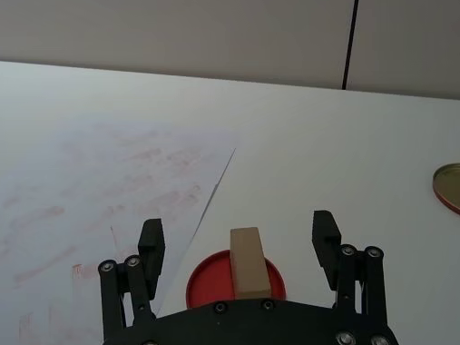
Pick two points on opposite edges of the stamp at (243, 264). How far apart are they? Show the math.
True size ≈ 2.1 cm
Edges: (231, 266), (265, 261)
Size in pixels = √((265 − 231)² + (266 − 261)²) = 34 px
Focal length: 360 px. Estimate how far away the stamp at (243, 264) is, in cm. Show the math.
Depth = focal length × true size ÷ size in pixels = 360 × 2.1 ÷ 34 = 22.2 cm
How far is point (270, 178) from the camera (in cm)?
32.6
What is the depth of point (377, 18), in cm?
38.8
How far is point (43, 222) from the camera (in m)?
0.297
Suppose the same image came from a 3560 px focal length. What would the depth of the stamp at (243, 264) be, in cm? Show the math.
Depth = focal length × true size ÷ size in pixels = 3560 × 2.1 ÷ 34 = 219.9 cm
